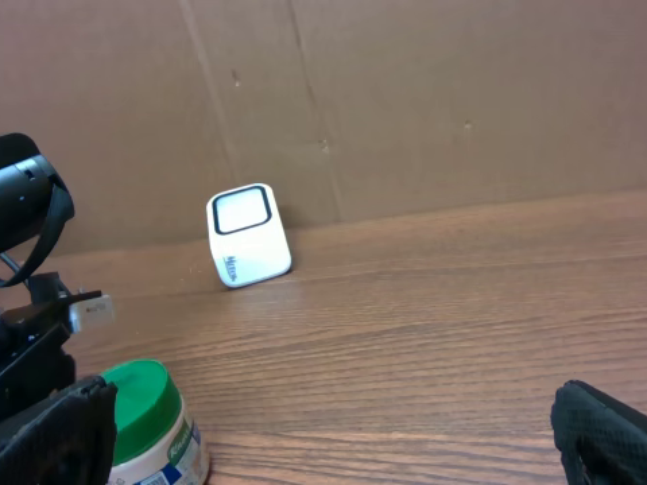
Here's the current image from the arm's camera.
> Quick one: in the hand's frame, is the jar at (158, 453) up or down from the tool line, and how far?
down: 5.8 in
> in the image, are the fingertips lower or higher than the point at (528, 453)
higher
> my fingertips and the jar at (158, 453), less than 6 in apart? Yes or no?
no
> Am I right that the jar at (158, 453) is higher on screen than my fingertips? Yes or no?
no
